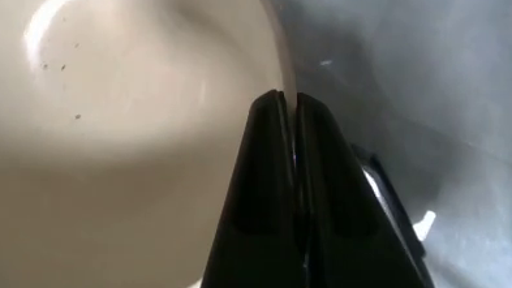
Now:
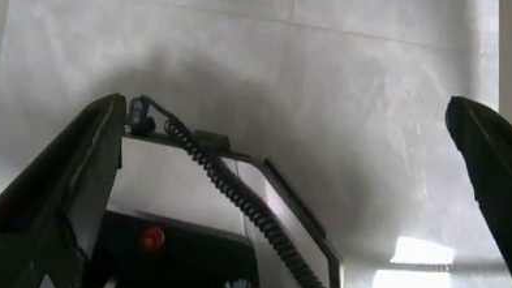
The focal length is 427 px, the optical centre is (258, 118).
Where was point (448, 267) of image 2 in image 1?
out of view
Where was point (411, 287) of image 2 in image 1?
out of view
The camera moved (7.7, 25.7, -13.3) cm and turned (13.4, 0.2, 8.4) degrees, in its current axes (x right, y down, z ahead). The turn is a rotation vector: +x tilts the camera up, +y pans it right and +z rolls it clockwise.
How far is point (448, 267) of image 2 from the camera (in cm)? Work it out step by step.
Same point in image 1: out of view, so can't triangulate
Estimated depth ≈ 71.2 cm
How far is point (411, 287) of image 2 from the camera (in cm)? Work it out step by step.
Same point in image 1: out of view, so can't triangulate
Estimated depth ≈ 72.3 cm
